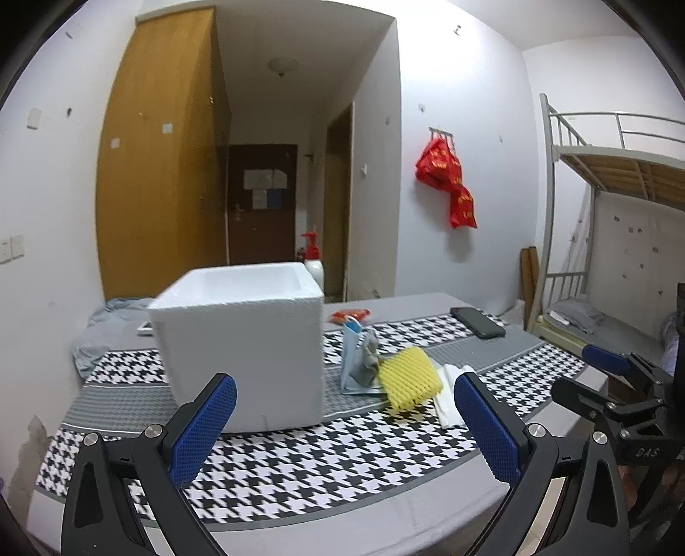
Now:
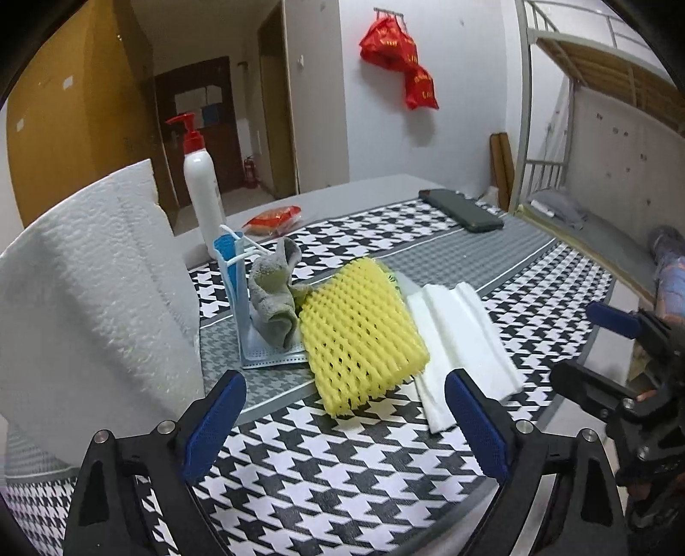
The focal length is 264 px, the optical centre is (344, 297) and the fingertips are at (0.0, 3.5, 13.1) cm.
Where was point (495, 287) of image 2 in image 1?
[488, 370]
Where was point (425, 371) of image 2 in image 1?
[441, 402]
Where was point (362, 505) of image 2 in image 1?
[406, 455]
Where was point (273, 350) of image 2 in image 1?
[361, 386]
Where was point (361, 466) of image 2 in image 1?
[406, 439]
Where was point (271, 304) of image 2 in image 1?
[372, 358]
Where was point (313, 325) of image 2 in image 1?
[387, 374]
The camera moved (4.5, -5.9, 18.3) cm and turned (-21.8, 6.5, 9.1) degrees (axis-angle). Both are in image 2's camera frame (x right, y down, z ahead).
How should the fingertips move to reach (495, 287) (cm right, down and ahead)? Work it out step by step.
Match in image 1: (488, 370)
Lens distortion: too large to triangulate
Depth ≈ 24.9 cm
Right of the camera ≈ 16.1 cm
Down from the camera ≈ -1.1 cm
From the fingertips = (right, down, depth) − fingertips = (16.1, -1.1, 24.9) − (0.0, 3.5, 13.1) = (16.1, -4.6, 11.8) cm
Between the fingers? no
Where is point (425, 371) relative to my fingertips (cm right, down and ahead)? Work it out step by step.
Match in image 1: (441, 402)
Lens distortion: too large to triangulate
Depth ≈ 17.2 cm
Right of the camera ≈ 5.6 cm
Down from the camera ≈ 5.1 cm
From the fingertips = (right, down, depth) − fingertips = (5.6, 5.1, 17.2) − (0.0, 3.5, 13.1) = (5.6, 1.6, 4.1) cm
Between the fingers? no
